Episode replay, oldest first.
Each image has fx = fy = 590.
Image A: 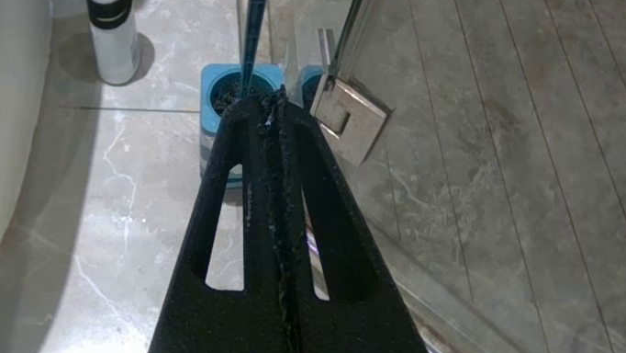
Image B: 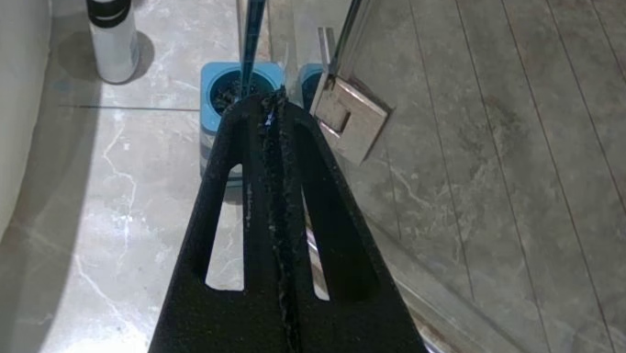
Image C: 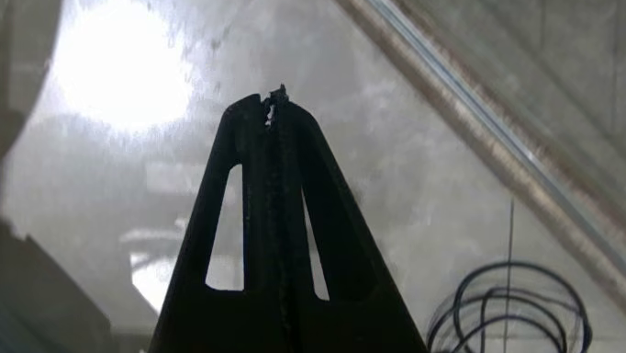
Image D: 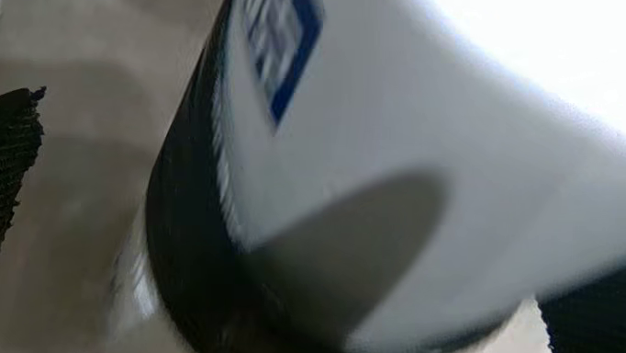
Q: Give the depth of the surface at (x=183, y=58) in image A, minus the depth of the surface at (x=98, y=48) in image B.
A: 112 mm
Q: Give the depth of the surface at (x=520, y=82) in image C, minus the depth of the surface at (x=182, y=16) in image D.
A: 283 mm
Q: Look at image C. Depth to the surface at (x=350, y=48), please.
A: around 635 mm
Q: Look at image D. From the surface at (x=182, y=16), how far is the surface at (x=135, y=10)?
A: around 27 mm
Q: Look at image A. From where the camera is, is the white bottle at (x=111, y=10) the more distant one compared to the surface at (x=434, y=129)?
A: yes
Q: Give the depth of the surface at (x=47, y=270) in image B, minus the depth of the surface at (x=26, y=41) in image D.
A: 389 mm
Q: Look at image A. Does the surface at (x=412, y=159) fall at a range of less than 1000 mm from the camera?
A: yes
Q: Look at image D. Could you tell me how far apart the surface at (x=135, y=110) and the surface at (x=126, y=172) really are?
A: around 35 mm
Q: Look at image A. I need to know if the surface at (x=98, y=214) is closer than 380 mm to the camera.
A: no
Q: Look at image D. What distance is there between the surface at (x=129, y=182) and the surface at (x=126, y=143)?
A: around 21 mm
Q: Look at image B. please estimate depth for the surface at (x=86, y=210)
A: around 715 mm
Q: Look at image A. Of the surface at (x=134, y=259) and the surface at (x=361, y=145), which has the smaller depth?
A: the surface at (x=361, y=145)
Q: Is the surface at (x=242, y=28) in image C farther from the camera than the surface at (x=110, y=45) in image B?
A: no
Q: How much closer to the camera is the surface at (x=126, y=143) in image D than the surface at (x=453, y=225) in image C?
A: 367 mm
